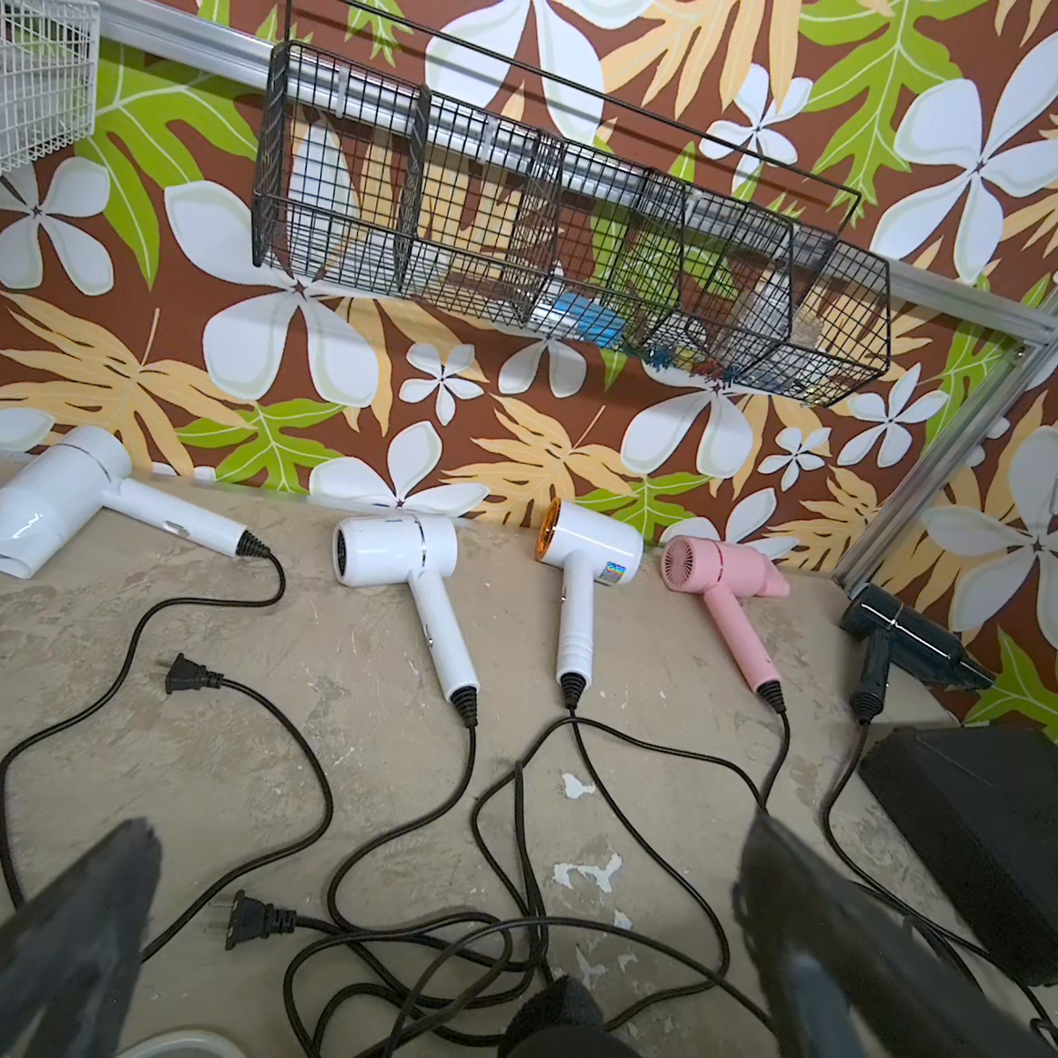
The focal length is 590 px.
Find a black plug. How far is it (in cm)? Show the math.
Pixel: (258, 920)
Endpoints: (227, 919), (295, 928)
Apparent size = sqrt((295 - 227)^2 + (928 - 919)^2) = 69 px
Real size: about 4.0 cm
Depth = focal length * real size / apparent size = 590 * 4.0 / 69 = 34.2 cm
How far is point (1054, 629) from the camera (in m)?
0.700
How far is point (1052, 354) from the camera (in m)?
0.730
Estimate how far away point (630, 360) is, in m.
0.698
